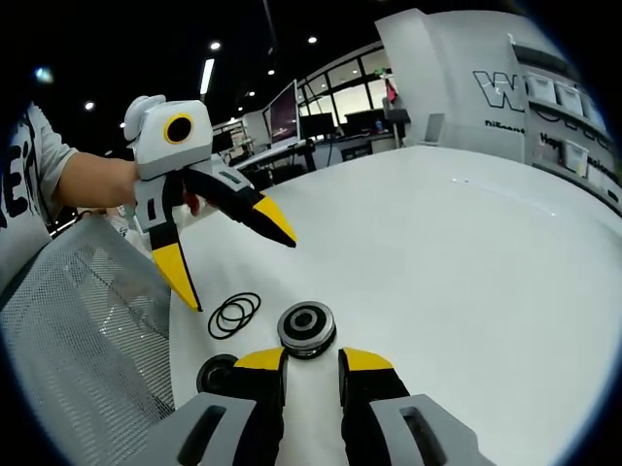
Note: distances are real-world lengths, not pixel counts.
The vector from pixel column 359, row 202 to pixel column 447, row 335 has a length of 0.281 m.
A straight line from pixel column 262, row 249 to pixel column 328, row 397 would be 0.220 m long.
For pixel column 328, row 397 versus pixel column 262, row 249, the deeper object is pixel column 262, row 249.
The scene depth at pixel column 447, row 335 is 0.117 m.
